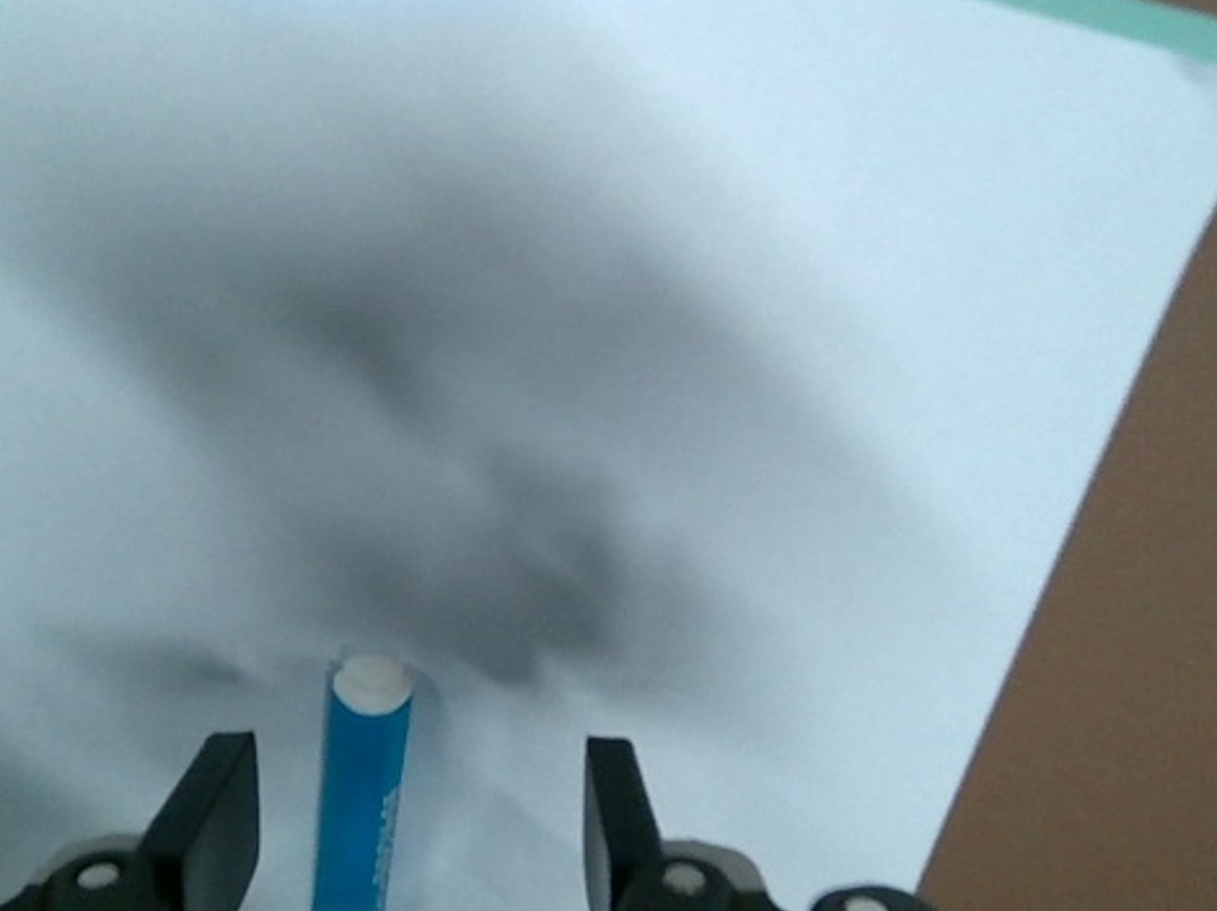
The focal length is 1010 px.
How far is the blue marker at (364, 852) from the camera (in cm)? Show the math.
True size ~ 1.5 cm
Edge pixels: (318, 847), (392, 855)
Size in pixels = sqrt((392 - 318)**2 + (855 - 847)**2) = 74 px
Distance = focal length * true size / size in pixels = 1010 * 1.5 / 74 = 20.5 cm
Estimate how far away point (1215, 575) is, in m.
0.198
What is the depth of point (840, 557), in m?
0.195
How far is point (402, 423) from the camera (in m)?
0.187
